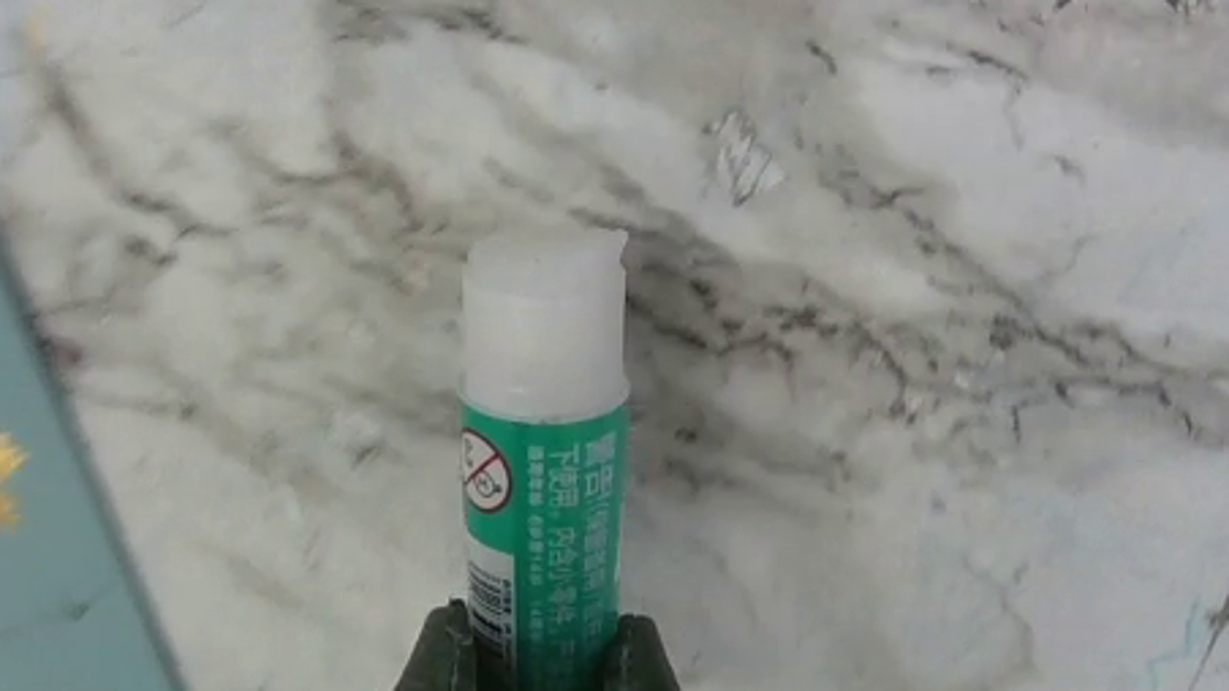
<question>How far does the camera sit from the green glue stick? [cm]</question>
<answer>About 11.2cm.</answer>
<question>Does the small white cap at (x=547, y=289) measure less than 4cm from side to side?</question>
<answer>Yes.</answer>
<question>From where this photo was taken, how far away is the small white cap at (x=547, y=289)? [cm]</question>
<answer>About 10.9cm.</answer>
